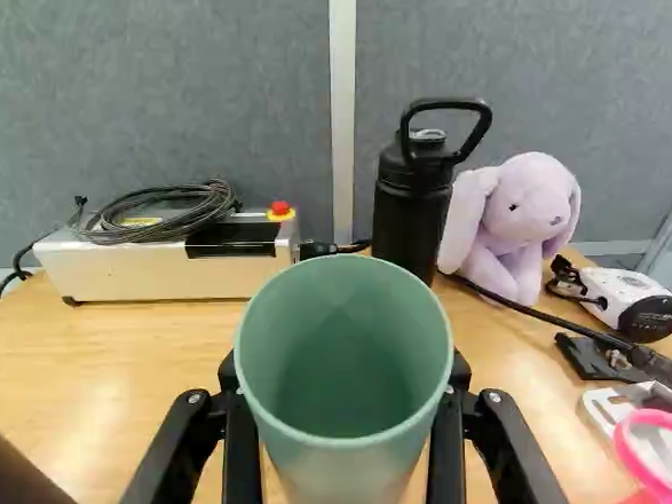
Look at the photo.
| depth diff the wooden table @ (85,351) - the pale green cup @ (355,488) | 0.265 m |
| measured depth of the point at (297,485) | 0.094 m |
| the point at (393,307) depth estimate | 0.124 m |
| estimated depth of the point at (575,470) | 0.218 m |
